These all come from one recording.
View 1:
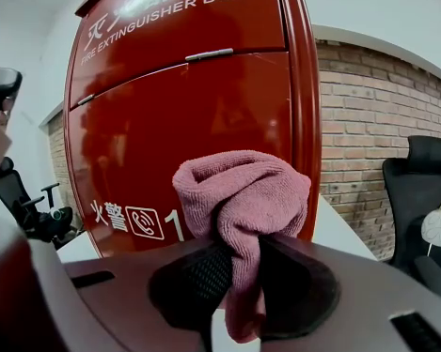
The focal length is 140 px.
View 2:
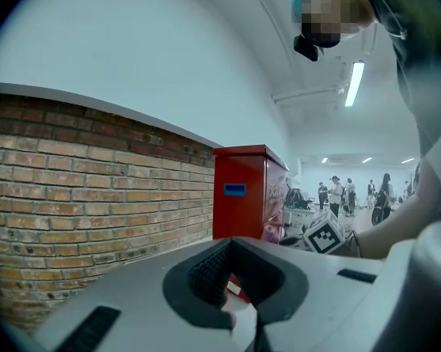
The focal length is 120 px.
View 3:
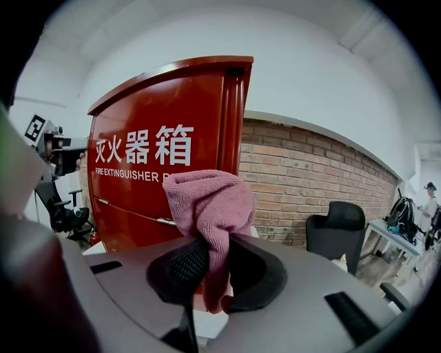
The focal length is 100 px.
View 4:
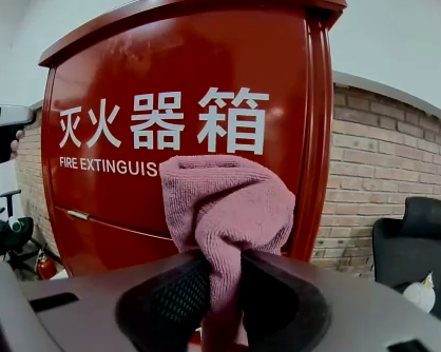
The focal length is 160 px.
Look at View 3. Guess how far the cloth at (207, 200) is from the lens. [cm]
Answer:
9.1 cm
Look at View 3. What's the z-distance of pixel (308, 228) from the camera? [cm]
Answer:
47.4 cm
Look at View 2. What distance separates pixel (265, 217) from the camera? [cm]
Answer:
32.2 cm
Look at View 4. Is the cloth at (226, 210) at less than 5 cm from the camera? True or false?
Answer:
false
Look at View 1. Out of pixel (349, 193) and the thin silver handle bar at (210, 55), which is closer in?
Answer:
the thin silver handle bar at (210, 55)
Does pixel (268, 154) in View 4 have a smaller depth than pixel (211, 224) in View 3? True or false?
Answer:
false
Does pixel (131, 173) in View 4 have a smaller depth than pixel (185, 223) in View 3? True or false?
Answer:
false
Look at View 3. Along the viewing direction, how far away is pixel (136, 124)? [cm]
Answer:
10.9 cm
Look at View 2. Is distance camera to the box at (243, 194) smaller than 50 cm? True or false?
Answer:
true
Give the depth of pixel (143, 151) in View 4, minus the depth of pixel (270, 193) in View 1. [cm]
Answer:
3.7 cm
